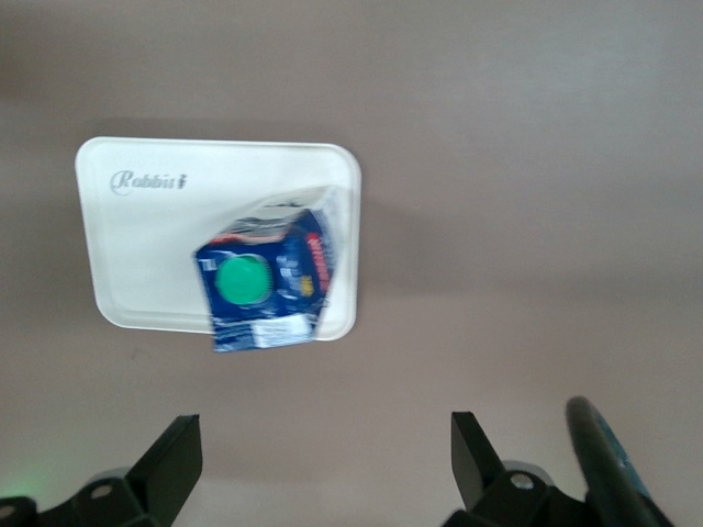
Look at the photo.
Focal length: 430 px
- Which is farther from the spot the photo was taken from, the surface at [271, 303] or the surface at [425, 346]?
= surface at [425, 346]
- Which is farther from the spot the photo was taken from, the surface at [366, 92] or the surface at [32, 474]?
= surface at [32, 474]
- Need depth of the surface at [475, 236] from the camera. (Unit: cm) Number only.
= 45.5
- Give me the depth of the surface at [529, 326]. (Unit: cm) Number only.
= 48.0
- the camera and the surface at [305, 143] more than 21 cm apart? Yes or no?
= yes
